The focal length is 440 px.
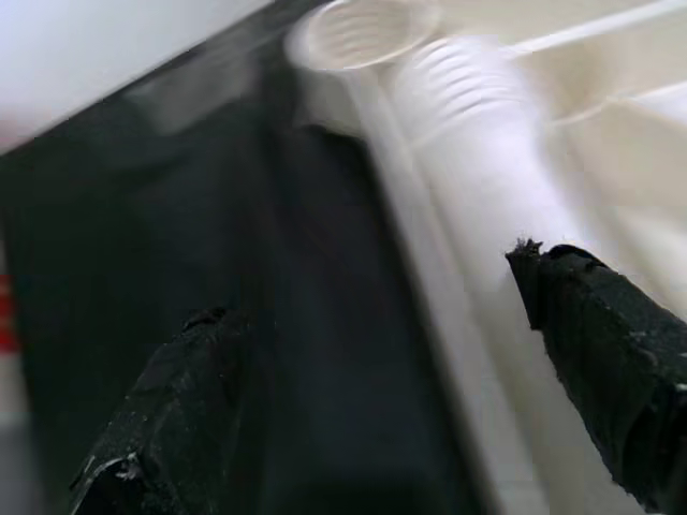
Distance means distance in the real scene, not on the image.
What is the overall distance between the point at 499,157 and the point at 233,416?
0.101 meters

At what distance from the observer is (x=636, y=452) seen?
0.064 meters

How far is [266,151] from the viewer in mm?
205

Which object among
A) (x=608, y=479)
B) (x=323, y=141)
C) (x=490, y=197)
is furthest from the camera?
(x=323, y=141)

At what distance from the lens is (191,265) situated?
0.178 metres

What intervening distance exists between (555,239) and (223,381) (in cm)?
8.5

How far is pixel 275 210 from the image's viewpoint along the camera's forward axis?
0.607 feet

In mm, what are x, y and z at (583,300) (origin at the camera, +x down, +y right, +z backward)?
(9, 42, -77)

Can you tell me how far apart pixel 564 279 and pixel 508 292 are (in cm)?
2.2

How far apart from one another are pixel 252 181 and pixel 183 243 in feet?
0.134

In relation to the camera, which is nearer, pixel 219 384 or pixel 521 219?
pixel 219 384

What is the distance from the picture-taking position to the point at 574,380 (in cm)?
8.0

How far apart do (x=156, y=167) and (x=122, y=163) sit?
0.80 inches

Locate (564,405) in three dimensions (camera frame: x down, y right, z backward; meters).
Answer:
(0.033, 0.047, -0.093)

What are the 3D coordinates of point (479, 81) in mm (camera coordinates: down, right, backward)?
(-61, 48, -154)

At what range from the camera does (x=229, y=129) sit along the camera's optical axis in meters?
0.220

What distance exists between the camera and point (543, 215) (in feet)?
0.372

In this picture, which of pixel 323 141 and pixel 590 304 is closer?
pixel 590 304

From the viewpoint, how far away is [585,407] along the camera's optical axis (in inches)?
3.02

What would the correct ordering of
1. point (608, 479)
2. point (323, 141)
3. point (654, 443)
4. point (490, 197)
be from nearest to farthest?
point (654, 443), point (608, 479), point (490, 197), point (323, 141)

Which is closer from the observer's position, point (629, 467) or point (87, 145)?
point (629, 467)

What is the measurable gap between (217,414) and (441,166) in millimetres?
95

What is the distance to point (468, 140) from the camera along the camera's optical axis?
0.438 ft
